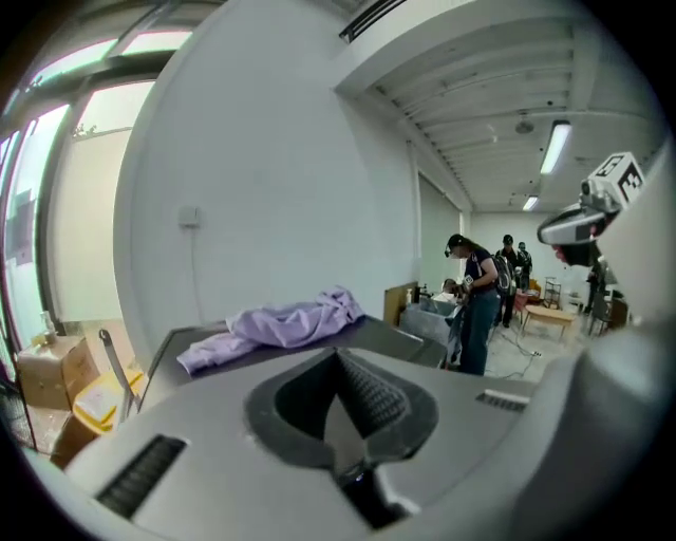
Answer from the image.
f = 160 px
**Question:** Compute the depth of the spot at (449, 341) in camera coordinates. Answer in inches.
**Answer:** 44.2 in

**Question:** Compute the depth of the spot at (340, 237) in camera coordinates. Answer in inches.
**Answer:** 40.3 in

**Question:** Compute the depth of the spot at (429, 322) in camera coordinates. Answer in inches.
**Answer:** 49.3 in

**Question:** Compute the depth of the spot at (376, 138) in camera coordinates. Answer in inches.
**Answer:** 45.8 in

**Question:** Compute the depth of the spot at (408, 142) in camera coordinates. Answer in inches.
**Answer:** 59.6 in

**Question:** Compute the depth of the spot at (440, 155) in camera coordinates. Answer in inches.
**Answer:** 75.1 in

